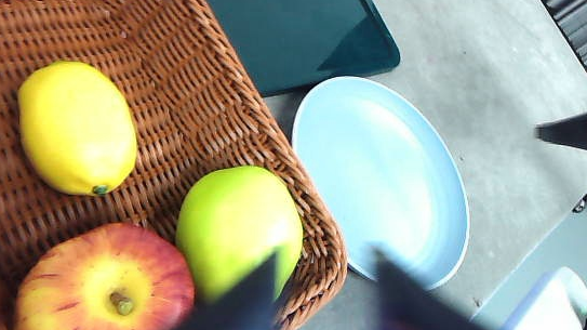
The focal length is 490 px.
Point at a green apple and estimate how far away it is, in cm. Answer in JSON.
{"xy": [239, 231], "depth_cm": 25.2}
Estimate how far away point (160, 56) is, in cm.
34.2
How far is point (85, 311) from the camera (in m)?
0.20
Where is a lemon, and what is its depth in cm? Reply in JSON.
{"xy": [75, 126], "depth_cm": 24.6}
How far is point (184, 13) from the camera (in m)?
0.33
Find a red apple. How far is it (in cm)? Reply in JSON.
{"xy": [103, 290], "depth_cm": 20.9}
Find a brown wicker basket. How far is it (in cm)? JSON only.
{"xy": [221, 105], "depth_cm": 32.7}
